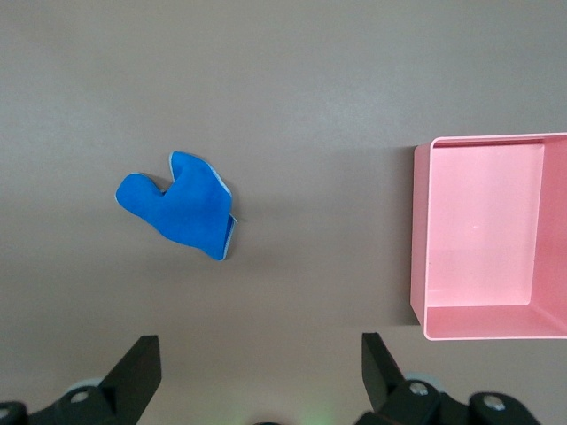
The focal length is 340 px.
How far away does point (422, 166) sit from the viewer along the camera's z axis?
1.801 feet

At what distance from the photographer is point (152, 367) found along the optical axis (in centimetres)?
14.3

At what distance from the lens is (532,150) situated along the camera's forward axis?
0.59 metres

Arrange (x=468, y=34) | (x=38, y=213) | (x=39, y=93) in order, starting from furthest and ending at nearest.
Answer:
(x=38, y=213)
(x=39, y=93)
(x=468, y=34)

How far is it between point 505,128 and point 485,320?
33.2 cm

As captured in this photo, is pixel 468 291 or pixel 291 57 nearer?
pixel 291 57

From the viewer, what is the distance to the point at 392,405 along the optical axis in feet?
0.32

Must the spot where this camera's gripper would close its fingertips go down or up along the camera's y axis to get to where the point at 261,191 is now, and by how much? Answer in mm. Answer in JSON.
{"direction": "up", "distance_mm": 100}

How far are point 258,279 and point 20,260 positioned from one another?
46.9cm

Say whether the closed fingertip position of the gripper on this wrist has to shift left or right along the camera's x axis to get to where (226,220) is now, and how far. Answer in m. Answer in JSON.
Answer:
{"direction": "left", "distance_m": 0.094}

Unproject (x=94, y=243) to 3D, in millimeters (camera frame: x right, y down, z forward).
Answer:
(-367, 56, 653)

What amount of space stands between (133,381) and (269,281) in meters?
0.53

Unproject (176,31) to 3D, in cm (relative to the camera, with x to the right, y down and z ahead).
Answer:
(-18.5, -31.0, 57.8)

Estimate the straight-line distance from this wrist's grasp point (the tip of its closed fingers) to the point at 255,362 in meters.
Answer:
0.57

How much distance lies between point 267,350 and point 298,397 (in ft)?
0.40

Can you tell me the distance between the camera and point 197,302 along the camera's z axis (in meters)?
0.67

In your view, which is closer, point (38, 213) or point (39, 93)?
point (39, 93)

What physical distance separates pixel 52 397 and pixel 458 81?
3.291 feet

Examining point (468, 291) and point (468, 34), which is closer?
point (468, 34)

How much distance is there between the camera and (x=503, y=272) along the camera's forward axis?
0.62 metres

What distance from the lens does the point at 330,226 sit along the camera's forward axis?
2.053 ft

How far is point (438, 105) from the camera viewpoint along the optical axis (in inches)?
22.80

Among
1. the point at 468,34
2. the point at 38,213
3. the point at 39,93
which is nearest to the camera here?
the point at 468,34

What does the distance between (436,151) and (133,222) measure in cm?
56.5

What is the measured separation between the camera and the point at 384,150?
59.6 cm

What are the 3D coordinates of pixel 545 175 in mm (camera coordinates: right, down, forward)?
(450, -66, 588)

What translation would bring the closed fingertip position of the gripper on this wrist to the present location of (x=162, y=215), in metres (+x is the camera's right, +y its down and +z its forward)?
(-0.207, -0.057, 0.442)
